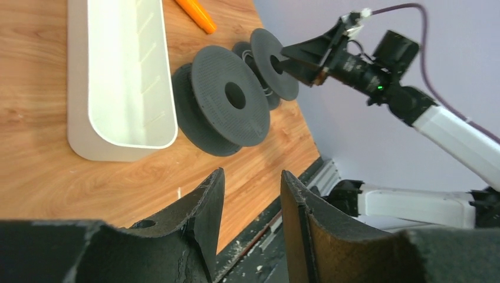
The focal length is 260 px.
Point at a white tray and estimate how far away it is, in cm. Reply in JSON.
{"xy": [122, 121], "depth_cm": 35.5}
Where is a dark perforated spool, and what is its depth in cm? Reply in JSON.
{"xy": [228, 91], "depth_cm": 48.2}
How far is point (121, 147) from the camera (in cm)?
27.1
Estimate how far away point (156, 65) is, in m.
0.364
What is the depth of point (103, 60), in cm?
36.2
